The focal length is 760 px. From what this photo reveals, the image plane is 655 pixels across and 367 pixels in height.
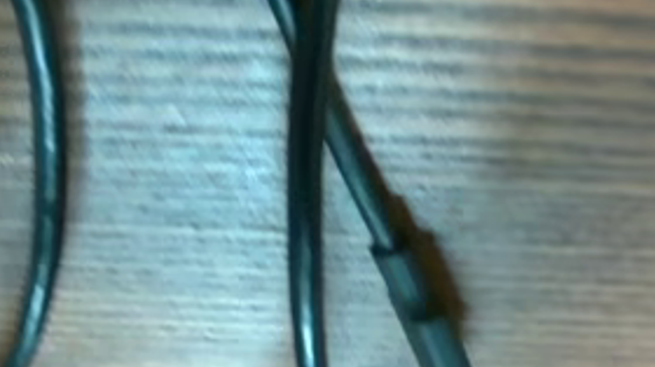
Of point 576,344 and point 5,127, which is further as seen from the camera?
point 576,344

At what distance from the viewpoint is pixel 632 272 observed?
5.24 inches

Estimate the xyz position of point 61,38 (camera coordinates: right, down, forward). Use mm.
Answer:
(-36, -20, 99)

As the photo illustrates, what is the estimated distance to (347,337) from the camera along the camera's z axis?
5.58 inches

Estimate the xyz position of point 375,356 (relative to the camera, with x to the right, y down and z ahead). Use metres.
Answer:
(0.008, 0.032, 0.145)

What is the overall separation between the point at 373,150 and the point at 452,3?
0.025 meters

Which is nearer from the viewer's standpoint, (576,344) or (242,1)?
(242,1)

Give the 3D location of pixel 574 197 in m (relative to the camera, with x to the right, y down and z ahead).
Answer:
(0.037, 0.002, 0.122)

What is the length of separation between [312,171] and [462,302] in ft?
0.138

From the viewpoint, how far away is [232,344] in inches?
5.58

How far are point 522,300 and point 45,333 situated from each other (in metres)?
0.086

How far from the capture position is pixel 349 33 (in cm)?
10.2

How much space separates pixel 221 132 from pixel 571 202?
0.181ft

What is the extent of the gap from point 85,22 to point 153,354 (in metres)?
0.071

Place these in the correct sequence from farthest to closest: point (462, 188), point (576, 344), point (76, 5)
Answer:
1. point (576, 344)
2. point (462, 188)
3. point (76, 5)

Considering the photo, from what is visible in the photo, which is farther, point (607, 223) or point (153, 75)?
point (607, 223)

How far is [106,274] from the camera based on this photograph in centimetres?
12.9

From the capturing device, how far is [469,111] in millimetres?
110

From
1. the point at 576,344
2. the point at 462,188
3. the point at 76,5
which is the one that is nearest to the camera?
the point at 76,5

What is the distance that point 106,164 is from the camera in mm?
114

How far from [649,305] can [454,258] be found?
0.119 ft

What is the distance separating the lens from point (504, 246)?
0.128 metres

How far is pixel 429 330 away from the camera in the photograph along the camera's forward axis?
13.3cm
